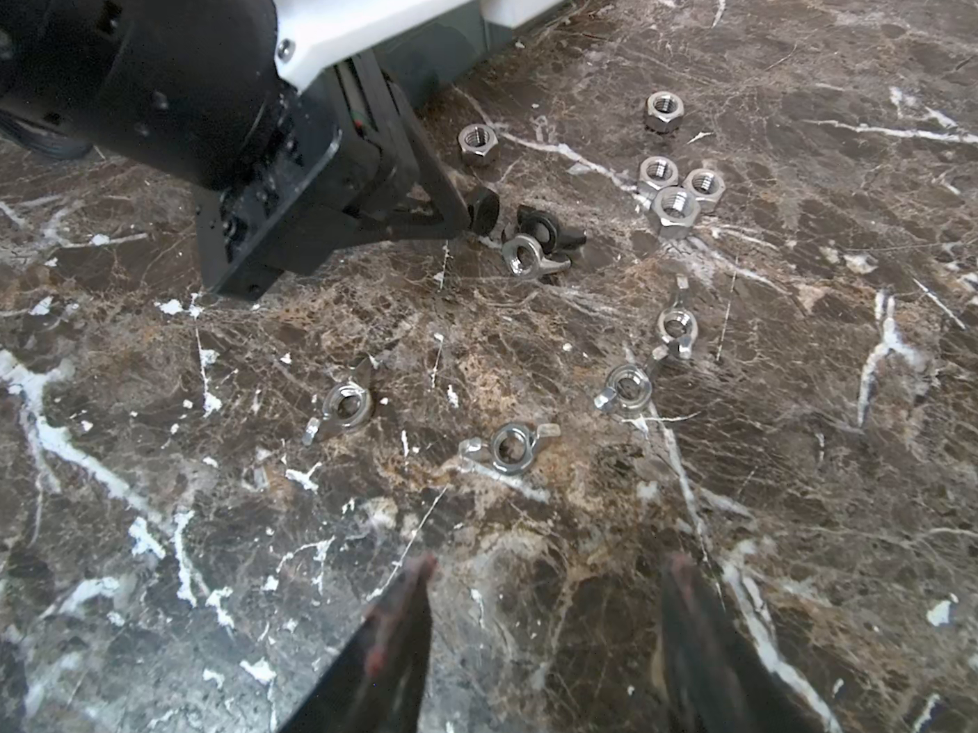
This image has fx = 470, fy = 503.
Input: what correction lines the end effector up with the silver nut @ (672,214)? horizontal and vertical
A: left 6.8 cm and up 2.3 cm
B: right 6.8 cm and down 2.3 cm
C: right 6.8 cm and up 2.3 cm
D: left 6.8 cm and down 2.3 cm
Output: C
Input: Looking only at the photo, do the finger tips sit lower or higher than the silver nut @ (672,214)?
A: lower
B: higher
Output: A
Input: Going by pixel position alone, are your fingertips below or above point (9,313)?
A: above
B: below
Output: B
